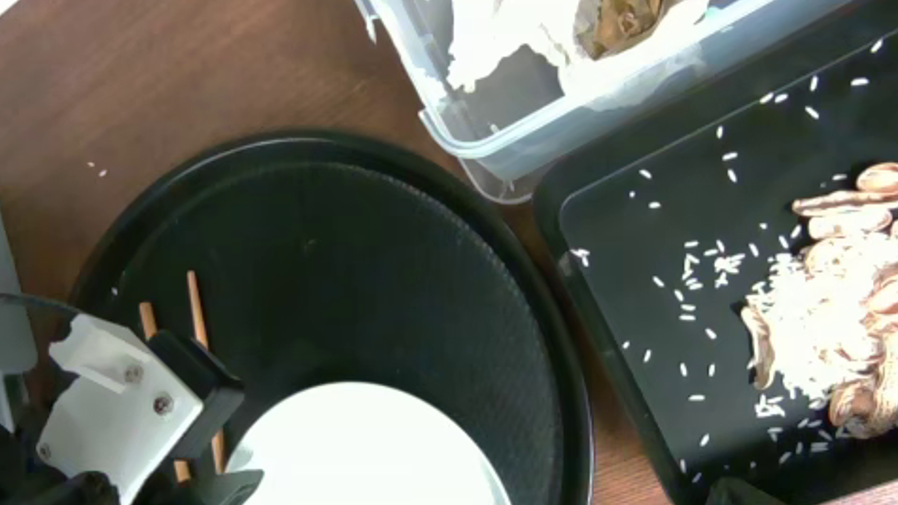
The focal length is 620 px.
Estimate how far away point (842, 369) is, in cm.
28.4
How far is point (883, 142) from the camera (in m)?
0.288
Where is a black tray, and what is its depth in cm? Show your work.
Pixel: (371, 282)
Endpoints: (145, 195), (590, 460)
Apparent size = √((590 - 145)² + (460 - 195)²) = 518 px
True size ≈ 32.3 cm
Depth = focal length × true size / apparent size = 620 × 32.3 / 518 = 38.7 cm
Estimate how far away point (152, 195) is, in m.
0.409
